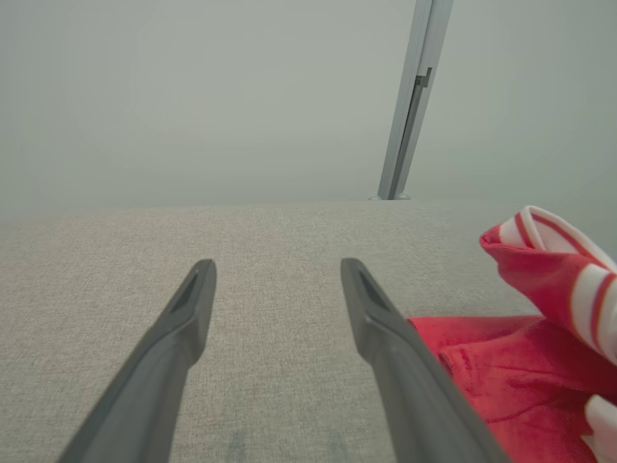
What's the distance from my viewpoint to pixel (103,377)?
17.0cm

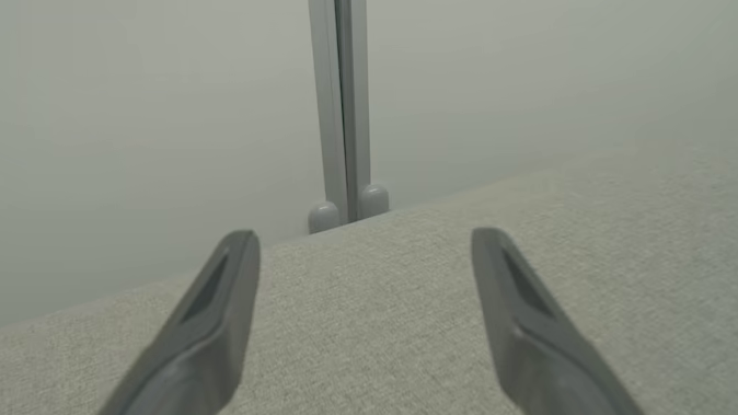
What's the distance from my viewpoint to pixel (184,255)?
57.9cm

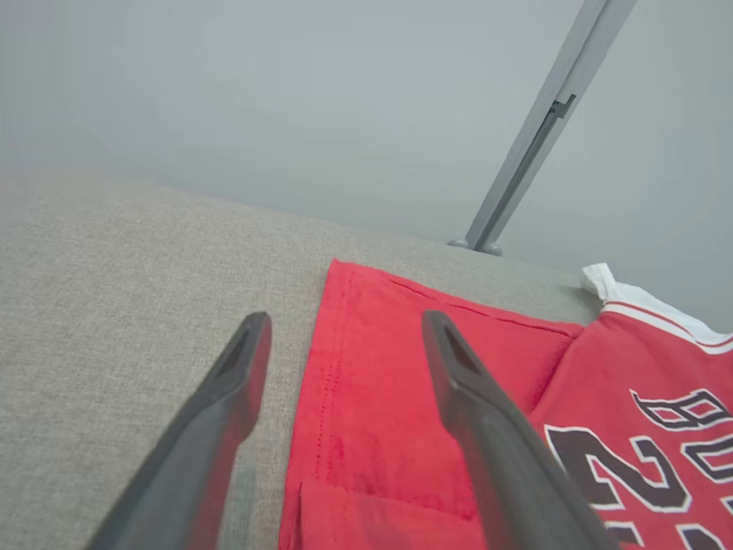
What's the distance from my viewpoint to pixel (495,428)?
6.9cm

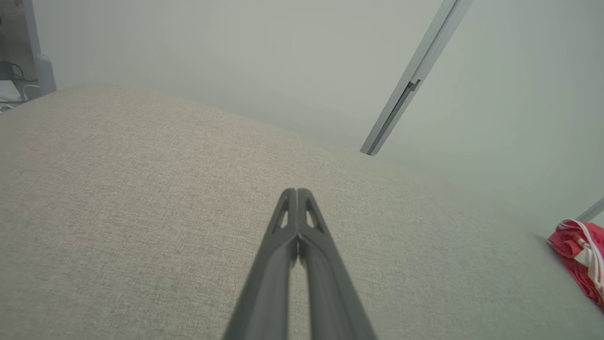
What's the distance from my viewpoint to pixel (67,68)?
65.0cm

